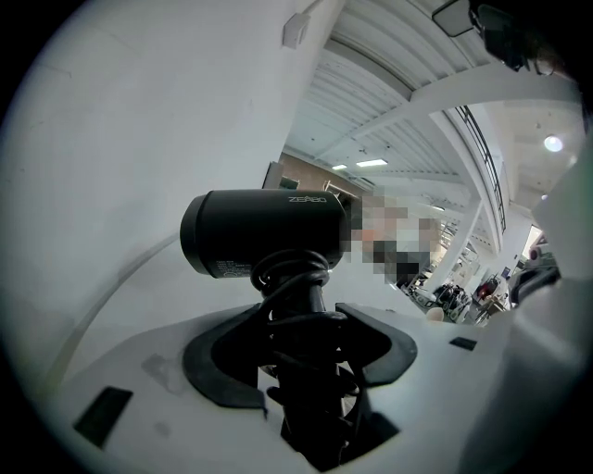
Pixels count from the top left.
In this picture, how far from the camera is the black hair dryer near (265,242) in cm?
10.1 cm

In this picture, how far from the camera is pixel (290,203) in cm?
10.6 cm

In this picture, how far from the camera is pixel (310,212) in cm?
10.5 cm

